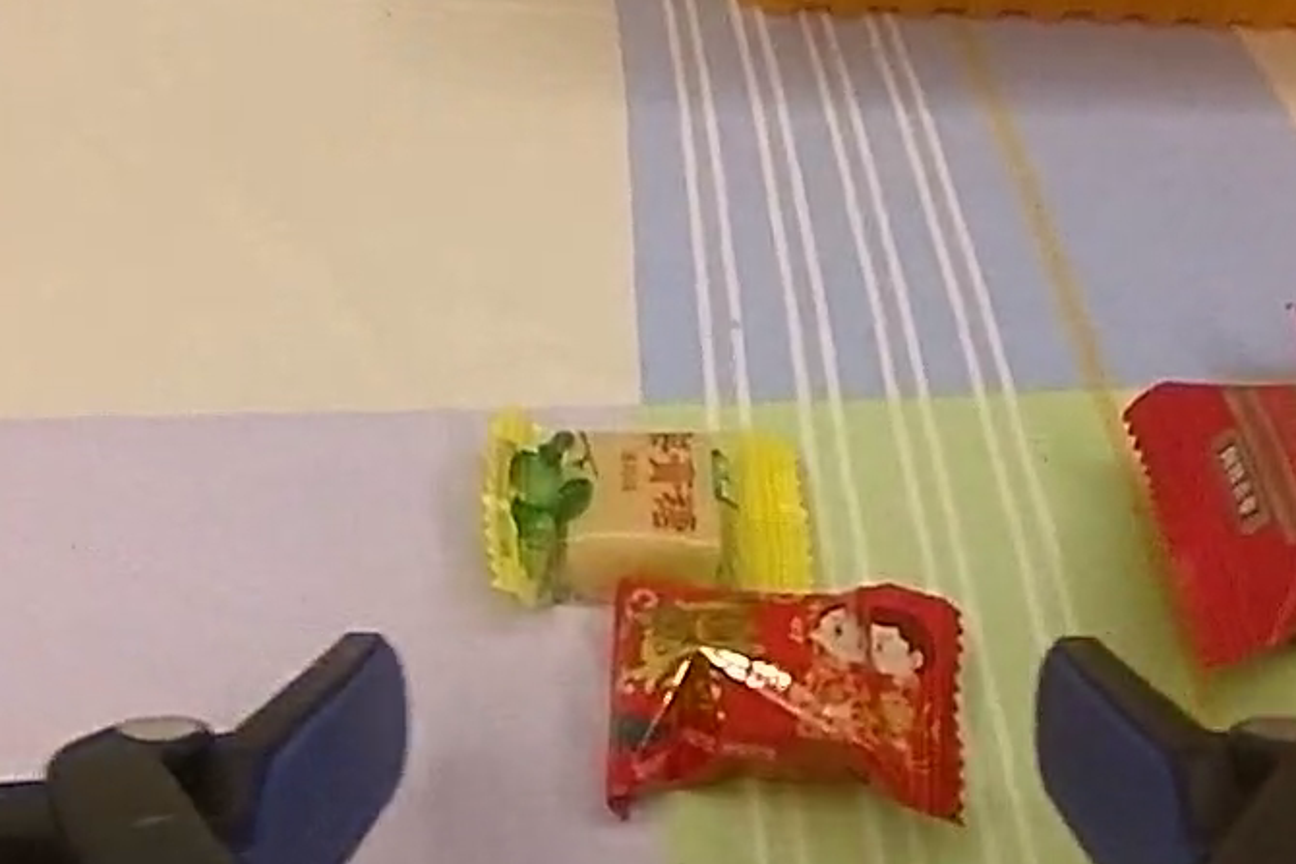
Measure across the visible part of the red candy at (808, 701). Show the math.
Actual span: about 4.3 cm
Edge pixels: (611, 697), (958, 705)
Apparent span = sqrt((958 - 611)^2 + (705 - 697)^2) = 347 px
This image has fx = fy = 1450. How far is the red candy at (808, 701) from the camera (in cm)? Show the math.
Depth = focal length * actual span / apparent span = 1450 * 4.3 / 347 = 18.0 cm
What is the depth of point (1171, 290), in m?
0.255
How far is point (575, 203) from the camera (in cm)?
25.7
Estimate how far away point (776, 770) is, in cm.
17.5
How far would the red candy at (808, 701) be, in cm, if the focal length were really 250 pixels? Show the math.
Depth = focal length * actual span / apparent span = 250 * 4.3 / 347 = 3.1 cm
